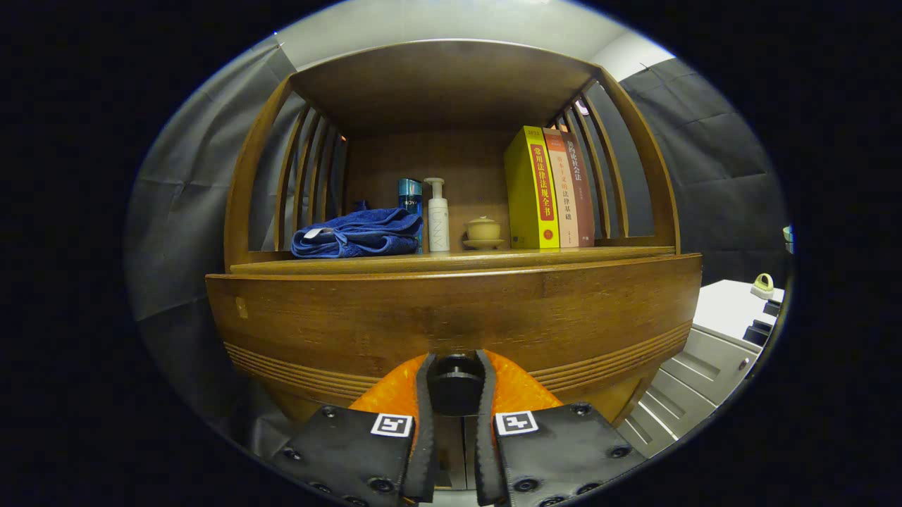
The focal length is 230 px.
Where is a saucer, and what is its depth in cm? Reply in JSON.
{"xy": [477, 243], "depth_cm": 46.5}
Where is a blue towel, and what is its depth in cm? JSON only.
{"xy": [368, 233], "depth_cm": 27.2}
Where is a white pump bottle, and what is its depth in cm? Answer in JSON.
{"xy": [440, 241], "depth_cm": 49.2}
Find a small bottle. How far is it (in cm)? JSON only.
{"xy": [409, 185], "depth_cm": 45.7}
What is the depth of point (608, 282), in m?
0.15
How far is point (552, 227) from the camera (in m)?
0.38
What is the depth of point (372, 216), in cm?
32.1
